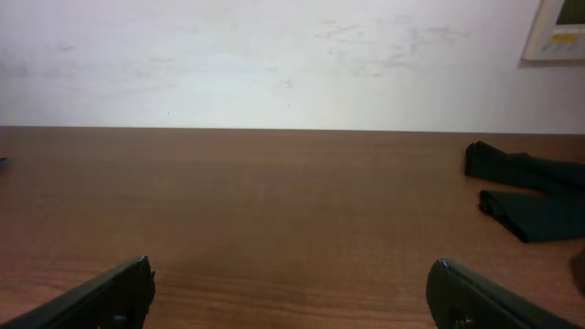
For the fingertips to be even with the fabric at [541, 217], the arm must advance 22.5 centimeters.
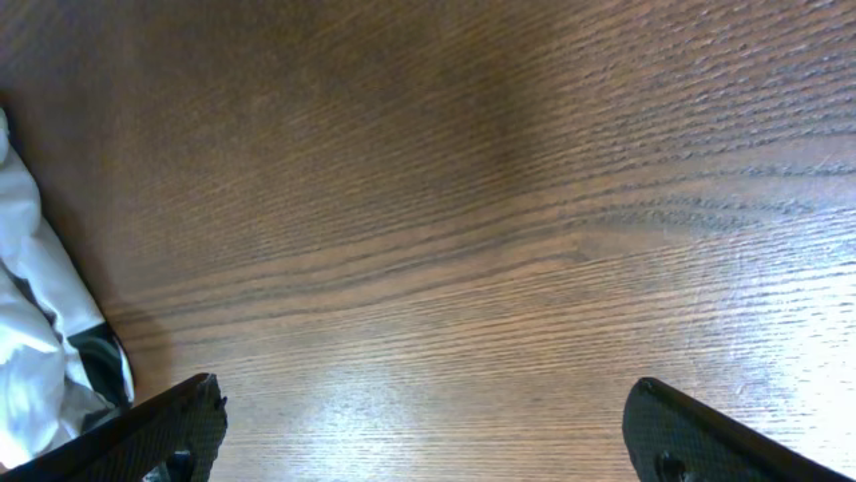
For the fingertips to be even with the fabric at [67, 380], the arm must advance 12.9 centimeters.
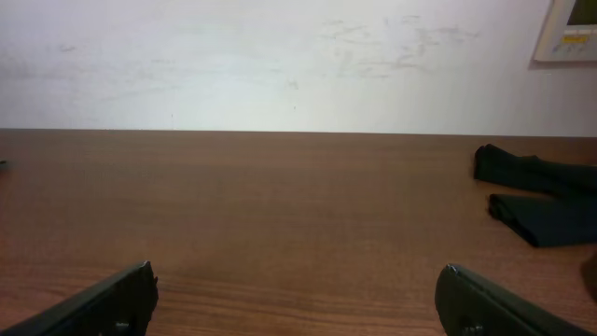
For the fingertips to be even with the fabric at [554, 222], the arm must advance 22.6 centimeters.
